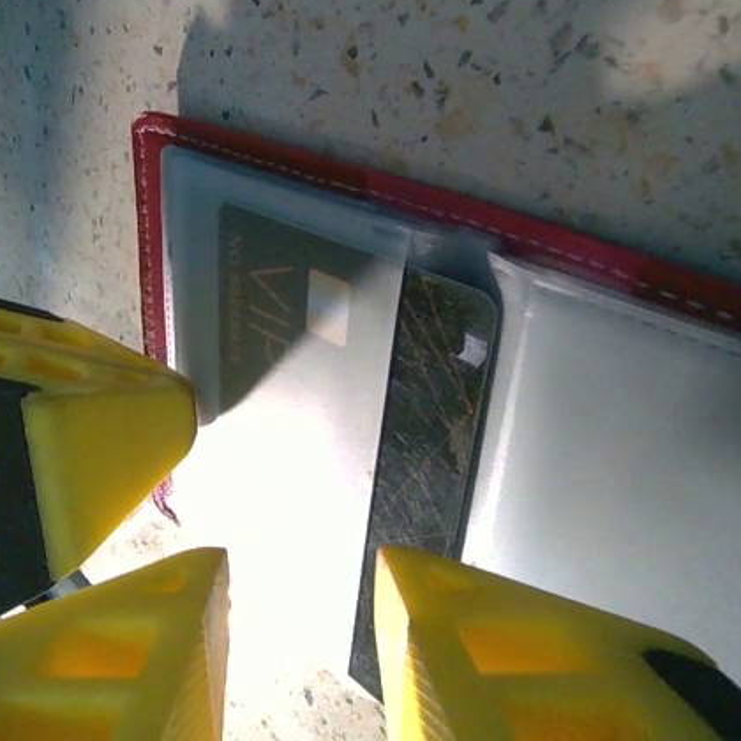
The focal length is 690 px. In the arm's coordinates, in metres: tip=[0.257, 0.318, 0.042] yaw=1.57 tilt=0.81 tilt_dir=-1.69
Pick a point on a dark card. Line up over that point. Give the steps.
Dark card: pixel (449, 318)
Where the gripper would land: (409, 507)
Offset right in the image ≈ 0.005 m
Offset up in the image ≈ 0.032 m
Image right, in the arm's axes = (cos(yaw), sin(yaw)) = (cos(1.57), sin(1.57)) = (0.001, 1.000)
Image up, in the arm's axes = (-sin(yaw), cos(yaw)) = (-1.000, 0.001)
Move = offset right × image right + offset up × image up = 0.005 × (0.001, 1.000) + 0.032 × (-1.000, 0.001) = (-0.032, 0.005) m
Target = tip + move = (0.257, 0.318) + (-0.032, 0.005) = (0.225, 0.323) m
Distance to move = √((-0.032)² + 0.005²) = 0.032 m
Lined up already (within 0.02 m)? 0.032 ≥ 0.02, so no
